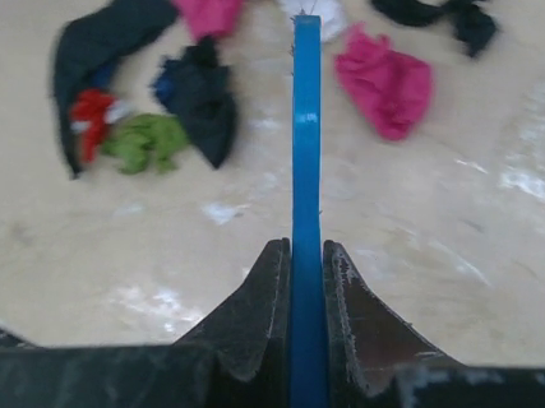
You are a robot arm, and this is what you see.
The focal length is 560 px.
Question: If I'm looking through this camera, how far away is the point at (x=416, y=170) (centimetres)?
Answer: 35.4

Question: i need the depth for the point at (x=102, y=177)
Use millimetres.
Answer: 417

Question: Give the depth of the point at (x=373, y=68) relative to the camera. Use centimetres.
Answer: 33.5

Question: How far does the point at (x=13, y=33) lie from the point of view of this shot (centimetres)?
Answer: 44.6

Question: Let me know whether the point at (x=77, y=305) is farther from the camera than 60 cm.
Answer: No

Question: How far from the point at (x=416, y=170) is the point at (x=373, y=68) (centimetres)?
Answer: 7.2

